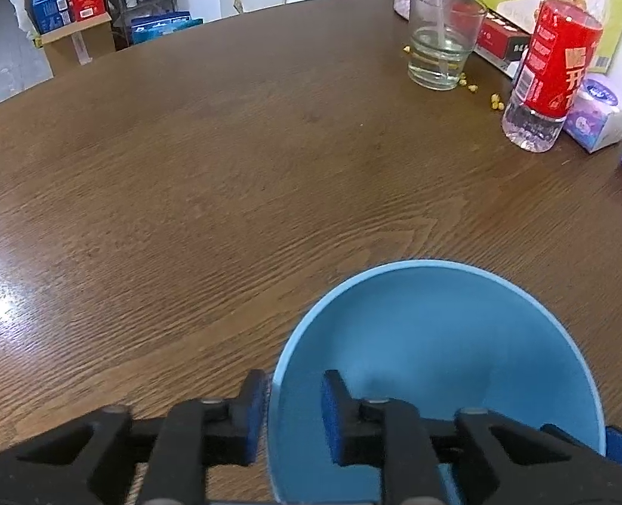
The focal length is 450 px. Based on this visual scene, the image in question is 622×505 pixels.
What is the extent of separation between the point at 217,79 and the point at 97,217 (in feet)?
0.709

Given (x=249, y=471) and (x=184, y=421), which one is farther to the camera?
(x=249, y=471)

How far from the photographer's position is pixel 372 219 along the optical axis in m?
0.343

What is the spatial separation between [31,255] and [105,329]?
4.14 inches

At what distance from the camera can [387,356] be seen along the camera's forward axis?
192 millimetres

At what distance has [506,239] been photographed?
338 millimetres

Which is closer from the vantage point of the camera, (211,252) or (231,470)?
(231,470)

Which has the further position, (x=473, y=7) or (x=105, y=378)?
(x=473, y=7)

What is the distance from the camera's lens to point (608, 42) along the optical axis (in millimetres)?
383

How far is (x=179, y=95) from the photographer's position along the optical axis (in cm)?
43.8

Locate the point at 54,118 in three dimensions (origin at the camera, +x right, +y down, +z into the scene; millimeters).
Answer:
(-281, -151, 418)

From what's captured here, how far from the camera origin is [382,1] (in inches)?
24.64

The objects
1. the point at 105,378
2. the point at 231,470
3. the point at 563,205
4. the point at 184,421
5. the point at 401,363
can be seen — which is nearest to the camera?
the point at 184,421

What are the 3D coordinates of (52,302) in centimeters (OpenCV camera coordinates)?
(-18.9, 3.5, 28.5)

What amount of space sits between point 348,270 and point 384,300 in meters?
0.130

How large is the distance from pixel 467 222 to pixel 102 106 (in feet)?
1.267

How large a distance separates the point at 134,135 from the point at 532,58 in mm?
383

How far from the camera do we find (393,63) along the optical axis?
495 mm

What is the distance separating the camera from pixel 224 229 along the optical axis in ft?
1.086

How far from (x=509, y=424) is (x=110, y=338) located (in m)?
0.260

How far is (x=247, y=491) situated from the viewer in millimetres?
221

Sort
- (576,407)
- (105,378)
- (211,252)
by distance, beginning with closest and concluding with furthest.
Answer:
(576,407) < (105,378) < (211,252)

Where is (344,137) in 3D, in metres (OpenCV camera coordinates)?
(0.031, -0.107, 0.403)
